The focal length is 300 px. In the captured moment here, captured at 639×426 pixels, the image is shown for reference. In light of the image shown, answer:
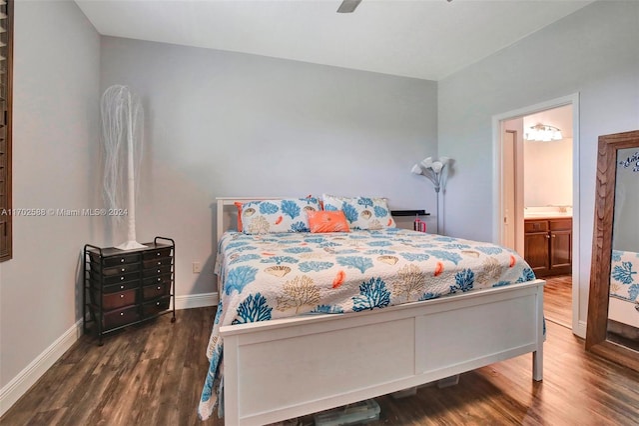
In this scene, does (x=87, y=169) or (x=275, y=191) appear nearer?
(x=87, y=169)

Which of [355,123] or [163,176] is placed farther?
[355,123]

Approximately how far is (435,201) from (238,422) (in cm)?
361

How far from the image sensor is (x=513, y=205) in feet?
12.8

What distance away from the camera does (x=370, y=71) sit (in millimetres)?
3764

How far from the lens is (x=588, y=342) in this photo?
224 centimetres

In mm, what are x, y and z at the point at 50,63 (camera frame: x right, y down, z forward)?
(-1812, -1005, 2037)

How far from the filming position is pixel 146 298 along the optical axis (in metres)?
2.58

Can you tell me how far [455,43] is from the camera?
3076 millimetres

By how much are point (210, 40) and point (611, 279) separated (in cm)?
397

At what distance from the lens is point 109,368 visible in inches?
77.4

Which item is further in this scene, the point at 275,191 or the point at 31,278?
the point at 275,191

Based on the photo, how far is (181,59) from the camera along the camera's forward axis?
3070mm

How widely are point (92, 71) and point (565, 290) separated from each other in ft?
17.9

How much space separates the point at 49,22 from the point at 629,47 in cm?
406

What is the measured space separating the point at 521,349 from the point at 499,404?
1.21 feet

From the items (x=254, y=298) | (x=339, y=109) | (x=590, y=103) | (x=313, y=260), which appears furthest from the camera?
(x=339, y=109)

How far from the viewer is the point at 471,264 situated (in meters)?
1.64

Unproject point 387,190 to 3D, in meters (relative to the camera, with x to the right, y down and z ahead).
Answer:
(0.88, -0.29, 3.89)

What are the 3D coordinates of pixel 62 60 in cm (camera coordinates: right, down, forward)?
(-186, -110, 219)

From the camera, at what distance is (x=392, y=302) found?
57.1 inches

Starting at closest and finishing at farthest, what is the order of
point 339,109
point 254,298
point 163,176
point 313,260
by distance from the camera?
point 254,298 → point 313,260 → point 163,176 → point 339,109

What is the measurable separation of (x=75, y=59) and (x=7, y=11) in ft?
2.70
